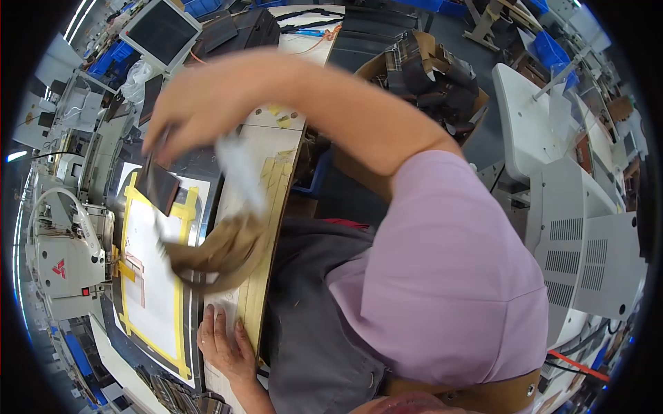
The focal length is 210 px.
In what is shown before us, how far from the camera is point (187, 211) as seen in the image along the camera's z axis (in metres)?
0.294

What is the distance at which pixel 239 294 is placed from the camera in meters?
0.301

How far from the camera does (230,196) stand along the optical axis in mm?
315

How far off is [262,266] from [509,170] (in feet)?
2.107

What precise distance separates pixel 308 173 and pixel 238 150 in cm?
65.7

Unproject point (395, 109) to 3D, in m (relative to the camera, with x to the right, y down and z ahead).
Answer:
(0.060, -0.094, 0.175)

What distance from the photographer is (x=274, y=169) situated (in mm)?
318

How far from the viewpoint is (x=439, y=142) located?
0.209 metres

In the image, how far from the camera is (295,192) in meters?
1.034

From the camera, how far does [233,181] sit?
319 mm

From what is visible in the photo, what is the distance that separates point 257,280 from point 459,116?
2.285 ft

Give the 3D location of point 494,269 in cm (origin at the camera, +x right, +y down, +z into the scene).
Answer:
(9.8, 3.5, 9.6)

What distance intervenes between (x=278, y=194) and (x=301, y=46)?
31.0 cm

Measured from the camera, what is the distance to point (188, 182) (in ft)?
0.985

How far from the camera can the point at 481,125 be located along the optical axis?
1074 mm

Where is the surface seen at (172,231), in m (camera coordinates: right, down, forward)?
(-0.277, 0.037, 0.294)
